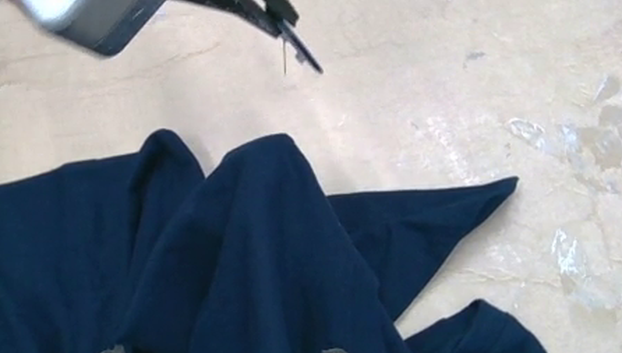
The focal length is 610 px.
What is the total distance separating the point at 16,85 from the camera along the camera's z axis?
17.83 inches

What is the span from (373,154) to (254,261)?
15.6cm

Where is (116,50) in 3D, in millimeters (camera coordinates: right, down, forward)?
(-48, -31, 147)

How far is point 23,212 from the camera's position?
389 millimetres

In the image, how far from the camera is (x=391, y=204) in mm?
362

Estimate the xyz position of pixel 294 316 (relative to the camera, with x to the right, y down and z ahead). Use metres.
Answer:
(-0.007, 0.059, 0.256)

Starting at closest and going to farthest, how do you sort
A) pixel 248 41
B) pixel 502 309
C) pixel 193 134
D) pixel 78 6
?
pixel 78 6
pixel 502 309
pixel 193 134
pixel 248 41

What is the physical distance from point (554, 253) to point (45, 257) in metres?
0.30

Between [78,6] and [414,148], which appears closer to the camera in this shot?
[78,6]

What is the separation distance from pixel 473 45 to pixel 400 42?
0.05 m

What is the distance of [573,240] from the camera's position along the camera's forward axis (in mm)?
342

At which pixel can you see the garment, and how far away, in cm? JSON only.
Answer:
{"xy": [246, 253], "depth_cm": 25.3}

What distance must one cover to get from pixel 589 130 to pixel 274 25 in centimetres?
20.2

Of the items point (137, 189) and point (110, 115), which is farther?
point (110, 115)

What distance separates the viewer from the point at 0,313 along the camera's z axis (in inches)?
13.96

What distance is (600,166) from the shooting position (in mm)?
361

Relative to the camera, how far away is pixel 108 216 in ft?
1.25

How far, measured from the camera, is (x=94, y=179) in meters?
0.39
